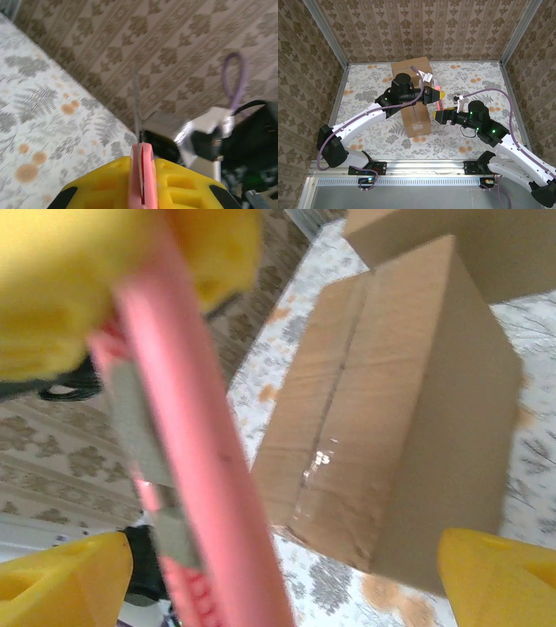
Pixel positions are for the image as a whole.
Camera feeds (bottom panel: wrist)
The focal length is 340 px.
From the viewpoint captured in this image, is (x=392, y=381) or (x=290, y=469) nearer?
(x=392, y=381)

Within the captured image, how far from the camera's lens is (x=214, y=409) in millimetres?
50

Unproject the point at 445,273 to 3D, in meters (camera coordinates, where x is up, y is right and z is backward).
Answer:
(0.097, 0.111, -0.227)

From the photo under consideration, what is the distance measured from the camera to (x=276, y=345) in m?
0.687

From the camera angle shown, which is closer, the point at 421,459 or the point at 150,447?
the point at 150,447

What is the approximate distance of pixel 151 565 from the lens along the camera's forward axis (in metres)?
0.420

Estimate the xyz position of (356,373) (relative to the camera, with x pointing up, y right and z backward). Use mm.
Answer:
(31, 54, -243)

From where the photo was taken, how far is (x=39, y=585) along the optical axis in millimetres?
68

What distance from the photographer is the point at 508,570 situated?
0.230 ft

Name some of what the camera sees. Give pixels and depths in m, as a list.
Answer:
- cardboard box (409,409): 0.198 m

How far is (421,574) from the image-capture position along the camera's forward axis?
0.200 m

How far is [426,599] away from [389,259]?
1.129 feet

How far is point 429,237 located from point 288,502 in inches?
11.50

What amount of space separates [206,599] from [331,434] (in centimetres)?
17.8

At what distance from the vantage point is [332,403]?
0.248m

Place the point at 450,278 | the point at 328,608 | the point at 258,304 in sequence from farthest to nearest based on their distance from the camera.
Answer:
the point at 258,304
the point at 328,608
the point at 450,278

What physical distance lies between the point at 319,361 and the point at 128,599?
0.370 meters

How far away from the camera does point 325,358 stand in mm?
279
